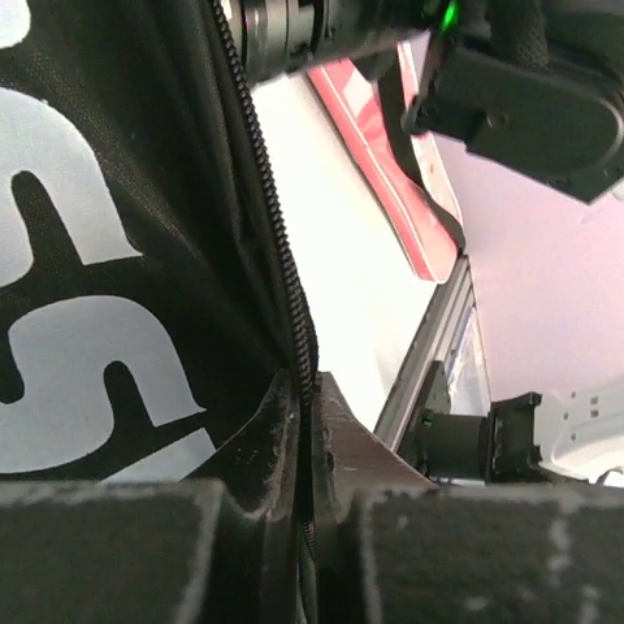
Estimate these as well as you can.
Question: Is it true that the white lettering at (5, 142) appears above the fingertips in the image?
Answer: Yes

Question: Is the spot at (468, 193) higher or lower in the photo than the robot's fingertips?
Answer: Higher

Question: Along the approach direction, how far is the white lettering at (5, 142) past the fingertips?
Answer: 32 mm

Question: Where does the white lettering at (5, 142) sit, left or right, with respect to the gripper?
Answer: Left

